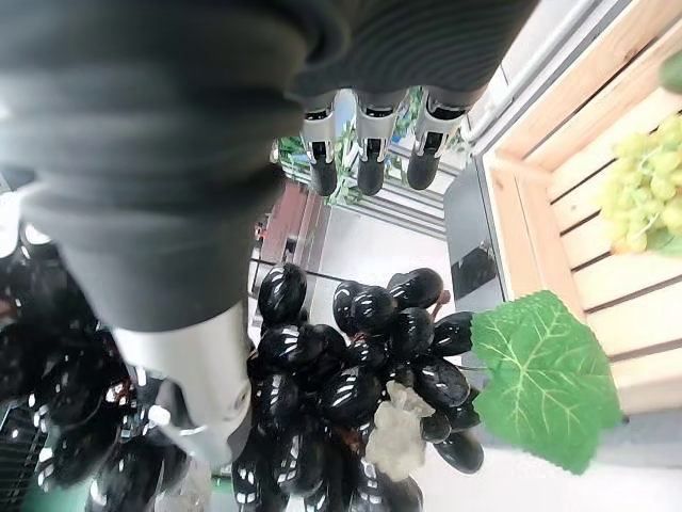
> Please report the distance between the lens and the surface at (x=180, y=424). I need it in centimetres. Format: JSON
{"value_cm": 8.2}
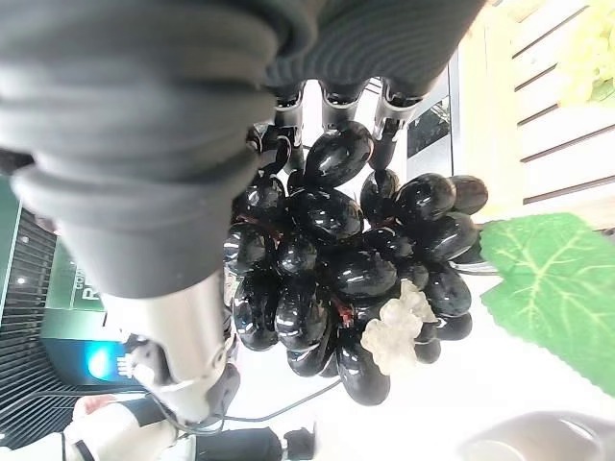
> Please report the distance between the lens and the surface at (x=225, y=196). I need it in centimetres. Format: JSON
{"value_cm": 6.0}
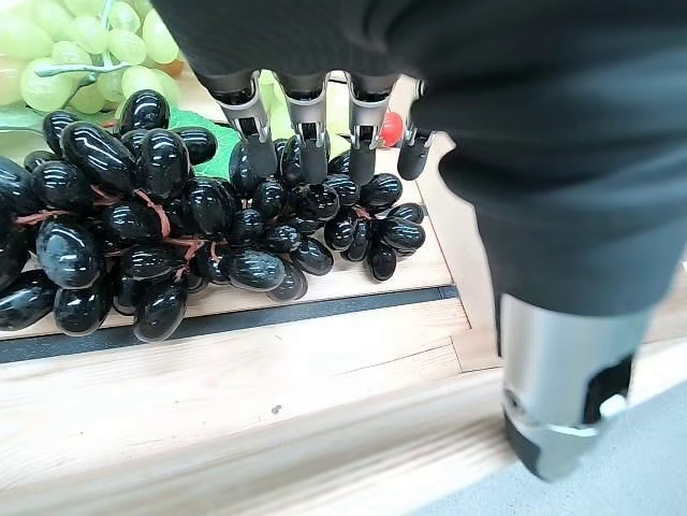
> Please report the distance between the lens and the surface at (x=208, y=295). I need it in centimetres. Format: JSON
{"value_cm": 19.9}
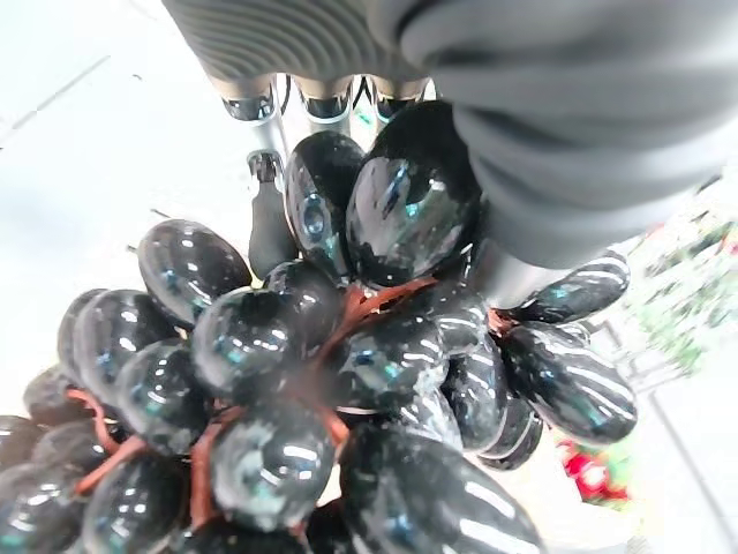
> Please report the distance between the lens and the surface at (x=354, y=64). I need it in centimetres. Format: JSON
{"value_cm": 7.2}
